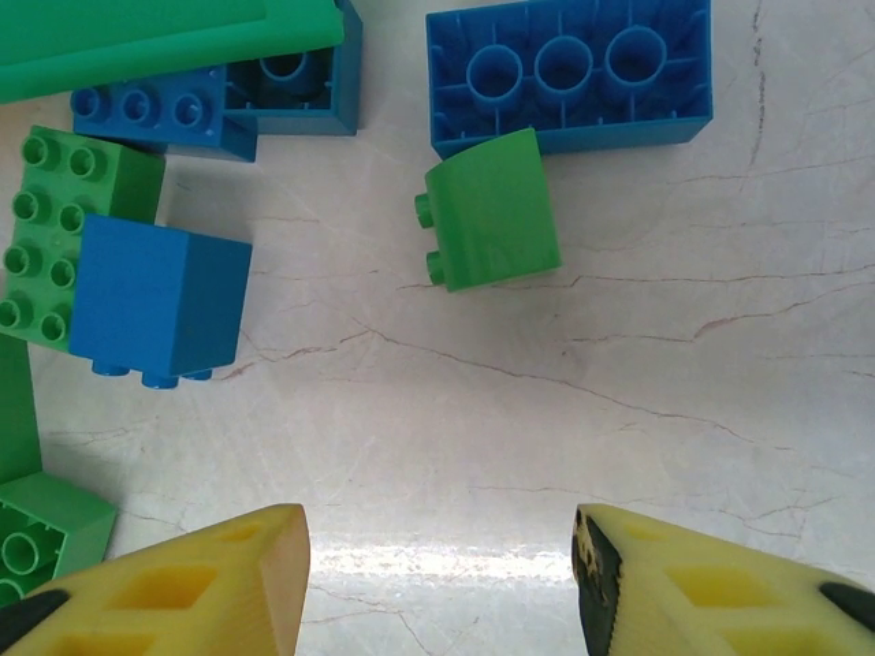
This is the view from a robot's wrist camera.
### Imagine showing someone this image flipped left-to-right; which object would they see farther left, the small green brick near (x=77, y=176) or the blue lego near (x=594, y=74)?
the blue lego

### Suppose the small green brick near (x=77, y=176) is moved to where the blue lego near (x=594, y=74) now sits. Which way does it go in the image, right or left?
right

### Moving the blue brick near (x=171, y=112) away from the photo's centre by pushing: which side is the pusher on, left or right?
right

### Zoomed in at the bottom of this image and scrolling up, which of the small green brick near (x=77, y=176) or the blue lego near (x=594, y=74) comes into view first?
the small green brick

